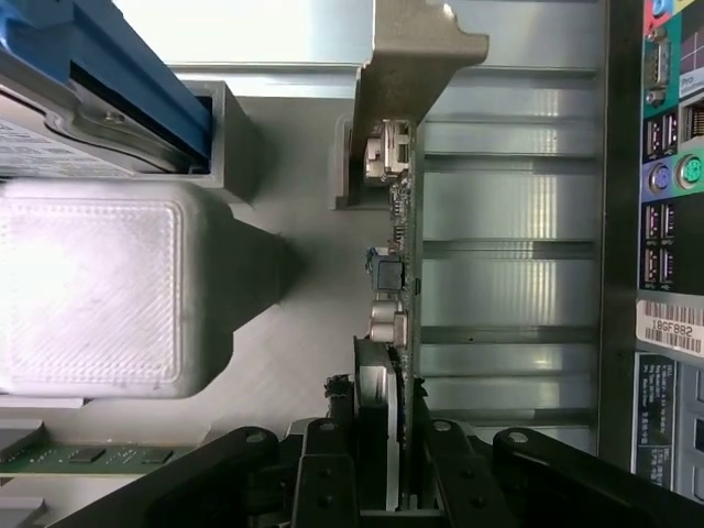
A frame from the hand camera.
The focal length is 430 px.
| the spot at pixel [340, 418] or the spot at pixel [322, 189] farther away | the spot at pixel [322, 189] |
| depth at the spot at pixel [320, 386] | 196 mm |
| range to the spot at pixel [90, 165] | 141 mm |
